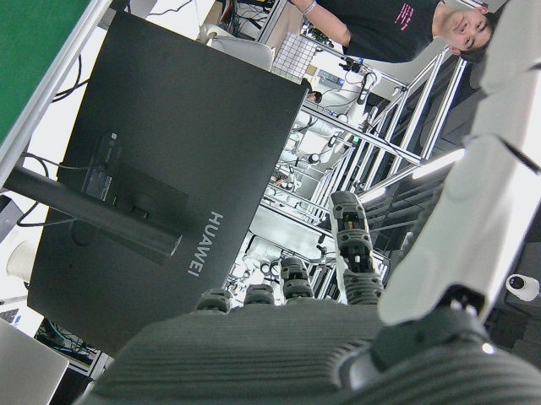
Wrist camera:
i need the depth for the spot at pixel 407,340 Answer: About 78 mm from the camera.
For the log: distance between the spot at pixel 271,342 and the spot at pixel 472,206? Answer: Roughly 53 mm.
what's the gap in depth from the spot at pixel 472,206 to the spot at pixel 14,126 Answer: Something like 144 mm.
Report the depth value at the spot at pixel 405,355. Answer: About 77 mm from the camera.
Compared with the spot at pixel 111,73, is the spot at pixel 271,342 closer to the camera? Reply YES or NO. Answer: YES
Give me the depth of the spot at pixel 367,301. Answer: Approximately 175 mm.
